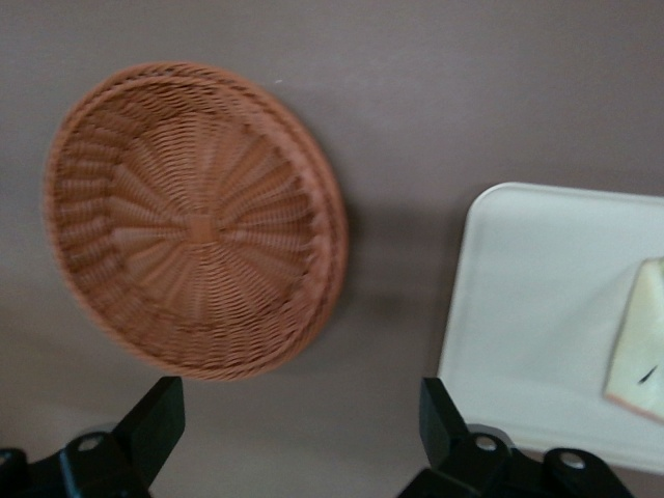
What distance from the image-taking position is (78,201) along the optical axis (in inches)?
15.36

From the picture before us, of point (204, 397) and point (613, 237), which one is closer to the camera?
point (613, 237)

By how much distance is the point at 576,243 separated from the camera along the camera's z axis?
0.361 m

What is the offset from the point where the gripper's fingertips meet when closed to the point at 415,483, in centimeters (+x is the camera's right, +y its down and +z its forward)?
(2.9, -0.5, -8.0)

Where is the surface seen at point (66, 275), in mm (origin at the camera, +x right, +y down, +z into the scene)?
(-266, 21, 396)

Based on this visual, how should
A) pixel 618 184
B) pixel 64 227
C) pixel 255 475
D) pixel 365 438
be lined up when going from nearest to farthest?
pixel 618 184 → pixel 64 227 → pixel 365 438 → pixel 255 475

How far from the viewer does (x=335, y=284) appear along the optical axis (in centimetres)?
34.7

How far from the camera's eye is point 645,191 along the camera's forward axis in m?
0.342

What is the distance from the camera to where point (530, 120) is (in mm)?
342

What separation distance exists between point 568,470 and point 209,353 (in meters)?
0.376

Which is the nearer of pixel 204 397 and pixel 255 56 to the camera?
pixel 255 56

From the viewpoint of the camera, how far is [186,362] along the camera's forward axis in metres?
0.410

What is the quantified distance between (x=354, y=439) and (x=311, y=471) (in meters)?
0.073

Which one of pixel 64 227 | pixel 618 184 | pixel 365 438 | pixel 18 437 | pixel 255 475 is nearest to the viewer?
pixel 618 184

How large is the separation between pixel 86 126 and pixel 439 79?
0.312 m

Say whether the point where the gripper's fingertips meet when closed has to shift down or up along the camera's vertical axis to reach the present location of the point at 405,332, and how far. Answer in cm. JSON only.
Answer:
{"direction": "down", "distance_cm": 2.7}

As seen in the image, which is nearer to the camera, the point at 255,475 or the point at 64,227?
the point at 64,227

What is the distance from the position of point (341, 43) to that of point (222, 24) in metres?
0.110

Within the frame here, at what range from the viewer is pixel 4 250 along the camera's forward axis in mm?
462

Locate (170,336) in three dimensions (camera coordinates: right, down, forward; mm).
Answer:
(-174, 87, 424)

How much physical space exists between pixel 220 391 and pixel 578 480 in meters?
0.436

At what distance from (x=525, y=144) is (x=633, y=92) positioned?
0.287 feet

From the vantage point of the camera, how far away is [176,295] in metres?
0.430

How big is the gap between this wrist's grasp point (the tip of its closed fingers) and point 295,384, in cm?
30.1

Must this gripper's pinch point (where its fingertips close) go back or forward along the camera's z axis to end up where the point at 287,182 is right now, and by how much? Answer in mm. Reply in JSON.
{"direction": "forward", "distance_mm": 211}

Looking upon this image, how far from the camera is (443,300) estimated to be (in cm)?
39.5

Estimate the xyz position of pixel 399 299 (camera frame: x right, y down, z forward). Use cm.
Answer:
(6.5, 4.5, 40.2)
